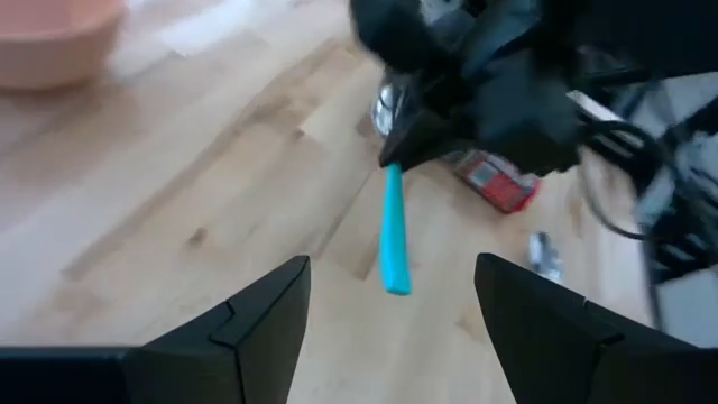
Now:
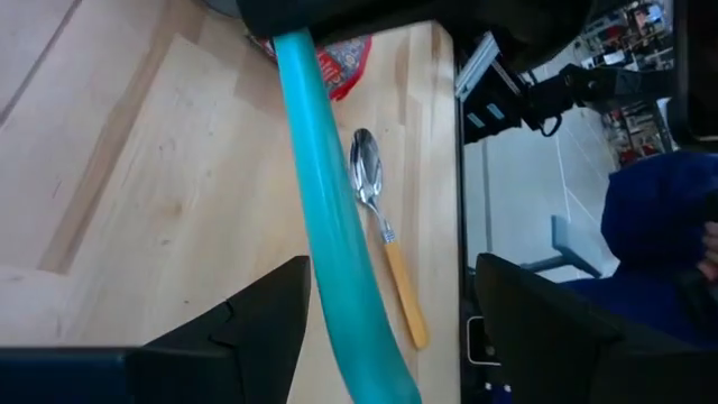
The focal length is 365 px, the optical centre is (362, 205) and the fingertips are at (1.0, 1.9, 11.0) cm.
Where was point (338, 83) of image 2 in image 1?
[520, 198]
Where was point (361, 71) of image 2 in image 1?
[534, 191]
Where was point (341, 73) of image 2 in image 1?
[522, 191]
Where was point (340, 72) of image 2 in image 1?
[521, 190]
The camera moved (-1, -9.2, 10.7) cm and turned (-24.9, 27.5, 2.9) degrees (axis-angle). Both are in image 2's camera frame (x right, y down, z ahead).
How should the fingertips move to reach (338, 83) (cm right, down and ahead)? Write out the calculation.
Same point in image 1: (520, 198)
Lens distortion: small
Without the rotation = (520, 198) rotated by (24.9, -27.5, -2.9) degrees = (335, 28)
Parallax in y = 28 - 83 = -55 px
Pixels from centre = 28 - 205 = -177 px
Depth = (focal length * move down - pixels from centre * move ahead) / parallax = (365 * (-9.2) - (-177) * 10.7) / (-55) = (-3358 - (-1893.9)) / (-55) = -1464.1 / (-55) = 26.6 cm
Right of the camera = (x - centre x) * depth / focal length = (338 - 362) * 26.6 / 365 = -1.7 cm
Down from the camera = (y - centre y) * depth / focal length = (83 - 205) * 26.6 / 365 = -8.9 cm
Offset = (right, down, depth) - fingertips = (-1.7, -8.9, 26.6) - (1.0, 1.9, 11.0) = (-2.7, -10.8, 15.6) cm
If I closed now, would that point be between the fingertips? no
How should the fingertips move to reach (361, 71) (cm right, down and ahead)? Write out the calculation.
Same point in image 1: (534, 191)
Lens distortion: small
Without the rotation = (534, 191) rotated by (24.9, -27.5, -2.9) degrees = (348, 21)
Parallax in y = 21 - 71 = -50 px
Pixels from centre = 21 - 205 = -184 px
Depth = (focal length * move down - pixels from centre * move ahead) / parallax = (365 * (-9.2) - (-184) * 10.7) / (-50) = (-3358 - (-1968.8)) / (-50) = -1389.2 / (-50) = 27.8 cm
Right of the camera = (x - centre x) * depth / focal length = (361 - 362) * 27.8 / 365 = -0.1 cm
Down from the camera = (y - centre y) * depth / focal length = (71 - 205) * 27.8 / 365 = -10.2 cm
Offset = (right, down, depth) - fingertips = (-0.1, -10.2, 27.8) - (1.0, 1.9, 11.0) = (-1.1, -12.1, 16.8) cm
If I closed now, would that point be between the fingertips? no
